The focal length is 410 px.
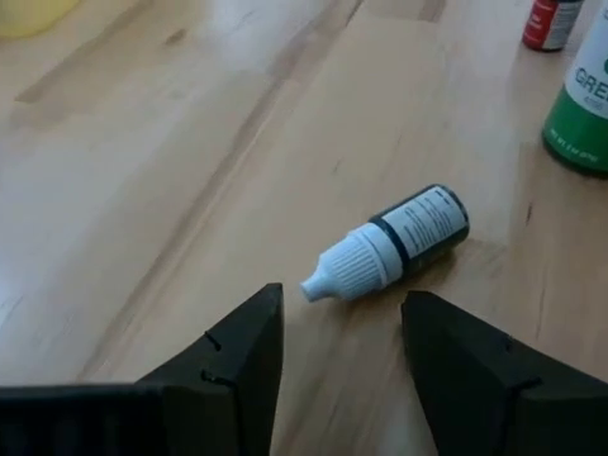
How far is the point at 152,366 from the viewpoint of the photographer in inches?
4.24

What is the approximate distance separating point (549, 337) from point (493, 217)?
0.04 metres

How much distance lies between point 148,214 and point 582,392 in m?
0.13

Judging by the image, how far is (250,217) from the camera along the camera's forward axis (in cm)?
13.6

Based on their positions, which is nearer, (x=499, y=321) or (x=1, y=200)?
(x=499, y=321)

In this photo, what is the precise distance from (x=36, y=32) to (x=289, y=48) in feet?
0.49

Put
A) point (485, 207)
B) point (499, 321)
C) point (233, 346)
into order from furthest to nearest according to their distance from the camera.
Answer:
point (485, 207) > point (499, 321) > point (233, 346)

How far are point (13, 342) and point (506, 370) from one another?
126 mm

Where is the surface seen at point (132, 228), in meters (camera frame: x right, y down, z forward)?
(-0.057, 0.000, 0.137)

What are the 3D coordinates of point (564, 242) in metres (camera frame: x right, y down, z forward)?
(0.077, 0.004, 0.120)

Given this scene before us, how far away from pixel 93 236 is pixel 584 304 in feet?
0.49

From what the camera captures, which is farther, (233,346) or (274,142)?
(274,142)

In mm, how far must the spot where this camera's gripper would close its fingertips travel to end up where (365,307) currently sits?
7

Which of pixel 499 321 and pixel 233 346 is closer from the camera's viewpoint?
pixel 233 346

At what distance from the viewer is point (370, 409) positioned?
0.316 ft

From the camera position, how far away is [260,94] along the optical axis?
0.582 ft

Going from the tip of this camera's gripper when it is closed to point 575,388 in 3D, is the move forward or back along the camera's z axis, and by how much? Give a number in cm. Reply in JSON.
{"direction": "back", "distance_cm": 5.1}

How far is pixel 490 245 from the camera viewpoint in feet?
0.40

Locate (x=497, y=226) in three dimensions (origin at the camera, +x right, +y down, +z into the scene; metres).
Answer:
(0.060, -0.001, 0.125)

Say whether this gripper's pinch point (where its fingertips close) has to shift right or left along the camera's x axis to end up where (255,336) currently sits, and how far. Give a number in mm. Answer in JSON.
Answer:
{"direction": "left", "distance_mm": 21}

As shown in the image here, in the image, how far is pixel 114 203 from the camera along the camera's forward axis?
0.14 m

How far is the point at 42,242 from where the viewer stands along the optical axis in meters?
0.14

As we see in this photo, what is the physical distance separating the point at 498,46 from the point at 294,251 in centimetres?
14.2

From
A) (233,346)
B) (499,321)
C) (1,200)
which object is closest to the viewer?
(233,346)

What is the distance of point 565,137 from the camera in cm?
13.2

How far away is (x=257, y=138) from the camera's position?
0.16 metres

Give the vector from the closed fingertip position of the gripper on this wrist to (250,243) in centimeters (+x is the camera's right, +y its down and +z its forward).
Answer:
(-2.9, -1.5, 2.0)
